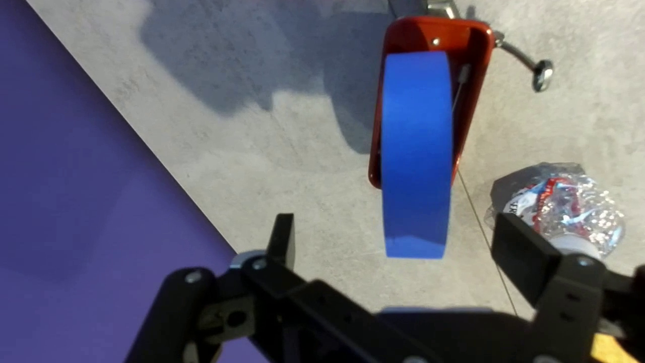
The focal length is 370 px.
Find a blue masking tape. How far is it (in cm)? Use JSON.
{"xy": [417, 99], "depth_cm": 13.1}
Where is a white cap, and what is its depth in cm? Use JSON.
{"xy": [570, 243], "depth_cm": 21.1}
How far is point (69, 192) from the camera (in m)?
0.281
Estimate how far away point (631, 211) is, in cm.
24.1
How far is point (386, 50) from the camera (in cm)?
17.8
